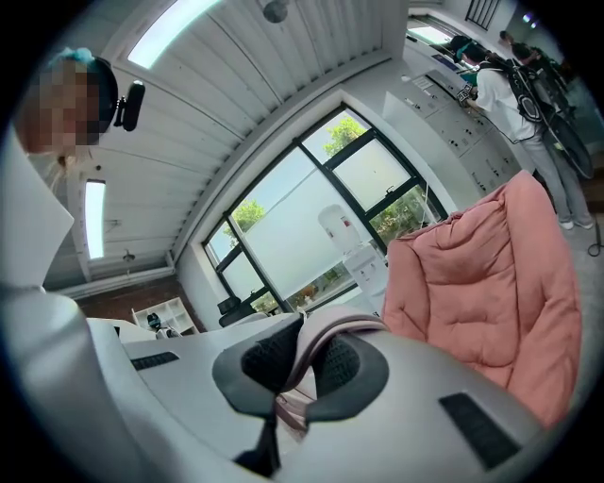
Straight-line distance, point (367,182) to point (241,293)? Answer in metres. Reply in plain English. -> The Euclidean distance from point (367,182) to point (241,293) measures 2.91 m.
I'd like to know which is nearer the camera: point (241,293) or point (294,188). Reply in plain English. -> Of the two, point (241,293) and point (294,188), the one nearest the camera is point (294,188).
What's the camera depth reading for point (290,216)? Answer in metres. Reply in plain English. -> Point (290,216) lies at roughly 2.17 m from the camera.
depth check: point (287,197) beyond point (243,257)? True or false? -> False
